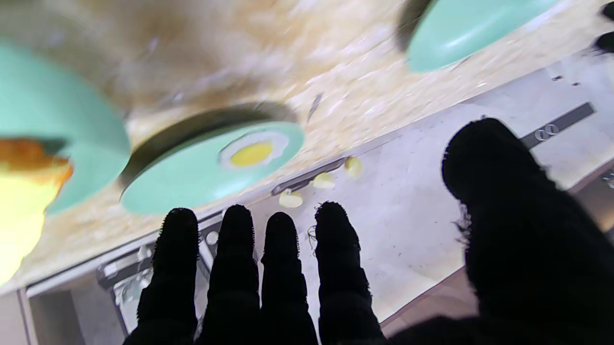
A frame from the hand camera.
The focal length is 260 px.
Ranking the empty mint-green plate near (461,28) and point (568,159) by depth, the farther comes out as point (568,159).
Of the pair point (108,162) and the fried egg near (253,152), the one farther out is the fried egg near (253,152).
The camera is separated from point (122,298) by 16 inches.
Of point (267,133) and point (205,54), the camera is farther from point (267,133).
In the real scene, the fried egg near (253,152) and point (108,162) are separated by 5 inches, point to point.
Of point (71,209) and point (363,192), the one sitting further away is point (363,192).
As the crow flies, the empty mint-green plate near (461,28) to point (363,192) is 15 inches.
